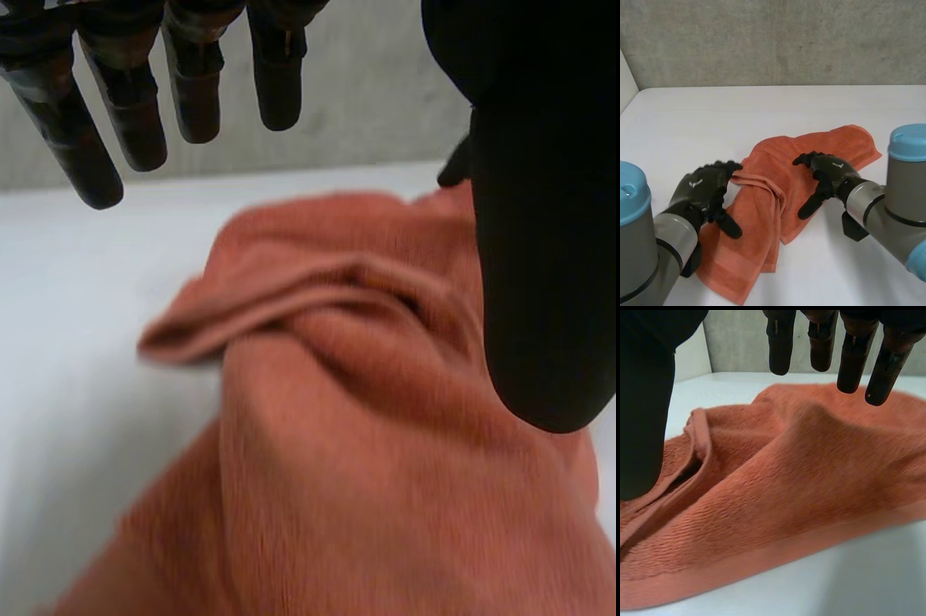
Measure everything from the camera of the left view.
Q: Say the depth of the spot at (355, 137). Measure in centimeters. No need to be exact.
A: 82 cm.
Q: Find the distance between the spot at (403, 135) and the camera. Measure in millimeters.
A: 854 mm.
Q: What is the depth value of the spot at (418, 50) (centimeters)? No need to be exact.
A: 80 cm.
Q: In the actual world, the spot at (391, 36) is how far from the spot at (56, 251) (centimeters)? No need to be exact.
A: 59 cm.
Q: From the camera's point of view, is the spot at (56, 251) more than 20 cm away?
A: Yes.
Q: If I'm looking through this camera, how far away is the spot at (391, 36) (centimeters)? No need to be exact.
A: 77 cm.
